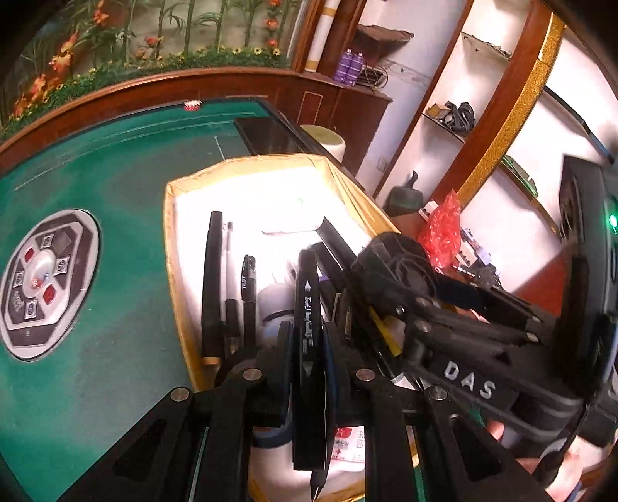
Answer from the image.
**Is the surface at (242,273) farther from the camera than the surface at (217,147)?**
no

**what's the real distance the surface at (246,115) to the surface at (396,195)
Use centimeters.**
104.0

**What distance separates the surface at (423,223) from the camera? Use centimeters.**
101.6

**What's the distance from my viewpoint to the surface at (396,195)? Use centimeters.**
122.4

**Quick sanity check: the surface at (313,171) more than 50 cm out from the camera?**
no

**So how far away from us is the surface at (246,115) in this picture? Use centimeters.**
40.5

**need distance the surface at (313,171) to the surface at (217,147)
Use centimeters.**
16.5

